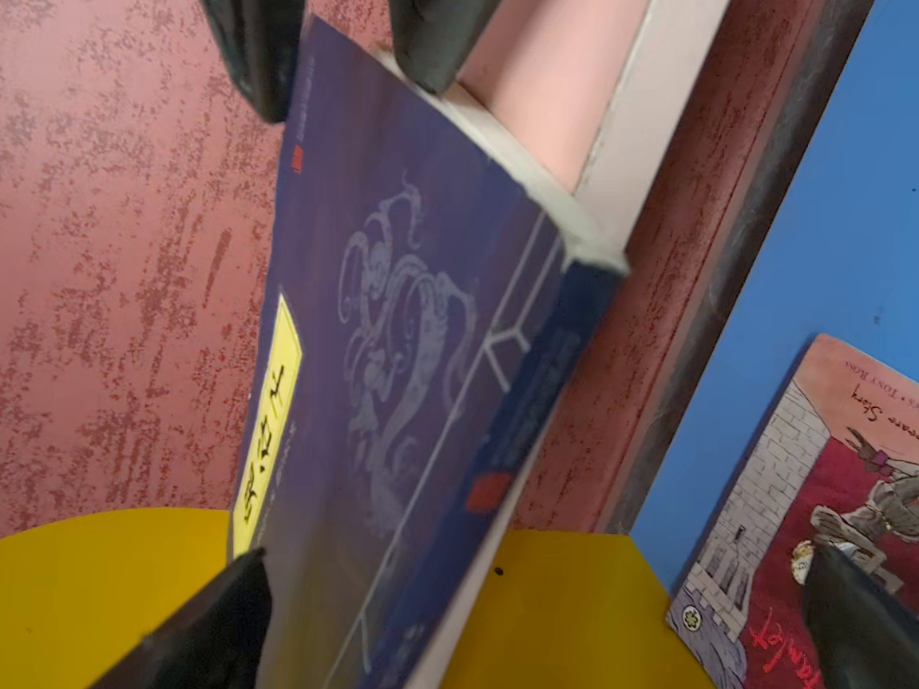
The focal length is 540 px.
A vertical partition drawn in the image halfway between the yellow label at x=279, y=376 and the book at x=874, y=472 splits the picture in two. Which part holds the book at x=874, y=472: left or right? right
Which direction, left or right in the image, do you nudge the yellow label at x=279, y=376 to move it nearer the book at x=874, y=472? right
If the book at x=874, y=472 were picked up and set down right beside the yellow label at x=279, y=376, would it have moved mostly away from the camera or toward the camera? toward the camera
With a depth crop keeping only points closer than some threshold, which of the yellow label at x=279, y=376 or the book at x=874, y=472 could be kept while the other is removed? the yellow label
